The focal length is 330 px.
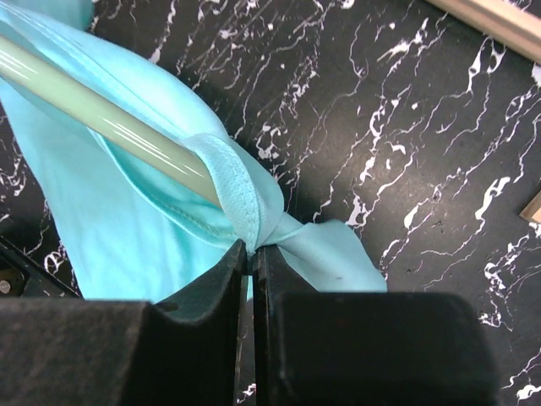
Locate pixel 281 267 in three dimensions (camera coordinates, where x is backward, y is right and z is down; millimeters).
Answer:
(-106, 3, 19)

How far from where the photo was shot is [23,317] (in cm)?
3.2

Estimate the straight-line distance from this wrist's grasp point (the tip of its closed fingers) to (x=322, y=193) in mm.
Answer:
252

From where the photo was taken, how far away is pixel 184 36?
0.411 metres

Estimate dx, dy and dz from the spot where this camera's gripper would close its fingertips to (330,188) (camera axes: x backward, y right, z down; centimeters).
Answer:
(-23.8, 7.7, -3.8)

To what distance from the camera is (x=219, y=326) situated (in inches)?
2.90

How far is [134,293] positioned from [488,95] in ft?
1.555

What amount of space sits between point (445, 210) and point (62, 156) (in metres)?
0.446

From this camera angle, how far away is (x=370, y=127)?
0.372m

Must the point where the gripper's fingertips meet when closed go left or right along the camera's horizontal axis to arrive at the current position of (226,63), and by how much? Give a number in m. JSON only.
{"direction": "left", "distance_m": 0.047}

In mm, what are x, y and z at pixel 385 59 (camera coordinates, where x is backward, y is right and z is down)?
(-363, 126, -161)

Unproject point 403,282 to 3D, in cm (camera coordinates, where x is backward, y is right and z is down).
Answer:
(-37.8, 15.1, 8.6)

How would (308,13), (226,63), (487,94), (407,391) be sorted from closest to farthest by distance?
(407,391), (487,94), (308,13), (226,63)

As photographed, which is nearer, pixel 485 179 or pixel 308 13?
pixel 485 179

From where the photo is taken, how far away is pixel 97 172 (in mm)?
395

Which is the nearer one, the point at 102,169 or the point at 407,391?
the point at 407,391

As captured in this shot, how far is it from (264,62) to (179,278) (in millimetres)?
285

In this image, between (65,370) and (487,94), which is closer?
(65,370)

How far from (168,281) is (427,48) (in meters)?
0.397

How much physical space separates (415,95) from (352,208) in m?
0.141

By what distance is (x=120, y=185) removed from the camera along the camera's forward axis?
395 mm

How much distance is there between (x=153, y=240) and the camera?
39.3 cm

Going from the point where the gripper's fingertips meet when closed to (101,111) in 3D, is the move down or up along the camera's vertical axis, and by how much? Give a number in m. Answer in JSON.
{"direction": "up", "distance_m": 0.059}

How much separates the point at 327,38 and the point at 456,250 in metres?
0.277

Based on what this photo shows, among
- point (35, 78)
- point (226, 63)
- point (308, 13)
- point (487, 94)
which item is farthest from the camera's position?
point (226, 63)

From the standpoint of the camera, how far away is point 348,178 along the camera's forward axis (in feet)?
1.253

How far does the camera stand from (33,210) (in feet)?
1.588
